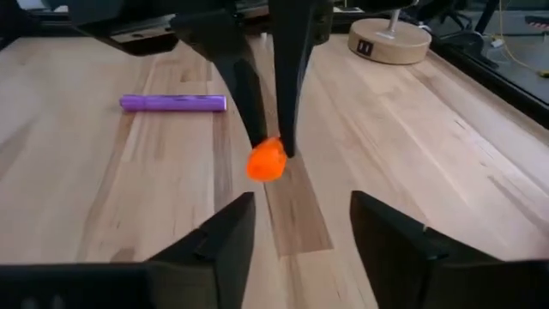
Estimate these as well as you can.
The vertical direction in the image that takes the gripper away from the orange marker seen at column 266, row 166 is down.
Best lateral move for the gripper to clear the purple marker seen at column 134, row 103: right.
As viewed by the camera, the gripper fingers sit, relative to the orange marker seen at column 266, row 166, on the right.
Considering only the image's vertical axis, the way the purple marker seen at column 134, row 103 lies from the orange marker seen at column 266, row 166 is up.
